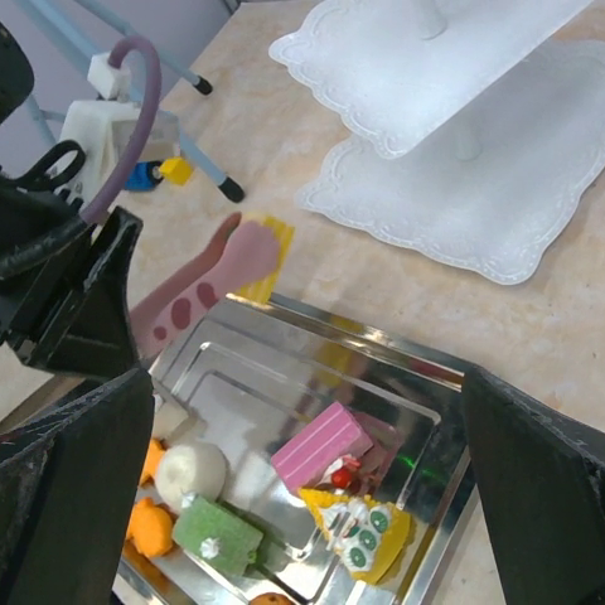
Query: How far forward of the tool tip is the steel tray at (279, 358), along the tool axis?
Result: about 189 mm
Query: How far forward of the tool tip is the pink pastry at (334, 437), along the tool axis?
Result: about 94 mm
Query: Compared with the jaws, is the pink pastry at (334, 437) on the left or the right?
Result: right
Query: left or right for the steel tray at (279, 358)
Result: left
